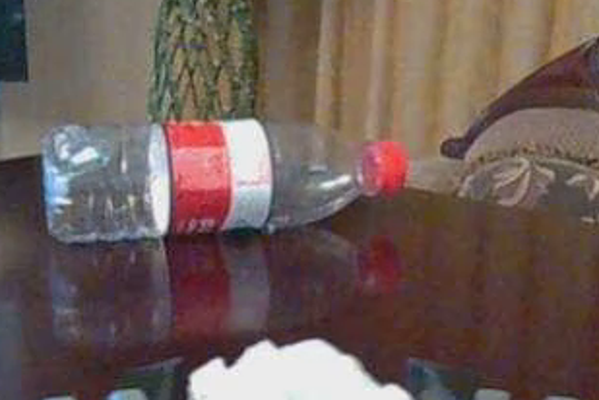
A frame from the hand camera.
Prompt: Along the viewing direction, how far away is the cap at (x=382, y=164)? In mm, please. Answer in a sentence.
Response: That's 451 mm.

Prompt: Distance of the bottle at (x=156, y=179) from the lens? In mm, please. Answer in a sentence.
Response: Its depth is about 393 mm.

Prompt: teleop here, will the bottle at (x=156, y=179) fit between the pads at 30 mm open? Return a boolean.
Response: False

Prompt: The bottle at (x=156, y=179) — how long is it? In mm, please. Tell me briefly.
Response: Roughly 209 mm.

Prompt: How far does the cap at (x=382, y=164) sit from the bottle at (x=156, y=179)? In mm, please. Tell me briefly.
Response: Roughly 140 mm in a straight line.

